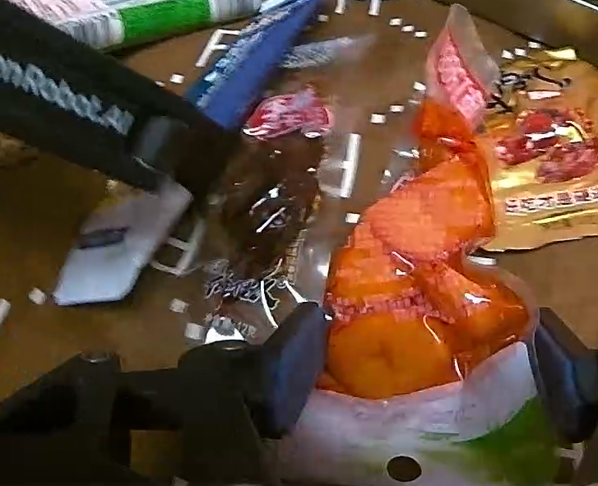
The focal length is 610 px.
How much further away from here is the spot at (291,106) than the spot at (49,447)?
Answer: About 155 mm.
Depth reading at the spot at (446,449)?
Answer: Roughly 121 mm from the viewpoint.
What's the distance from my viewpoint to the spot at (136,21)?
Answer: 242 mm from the camera.
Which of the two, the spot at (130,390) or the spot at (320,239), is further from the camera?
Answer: The spot at (320,239) is further away.
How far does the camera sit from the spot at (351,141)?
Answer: Its depth is about 220 mm.
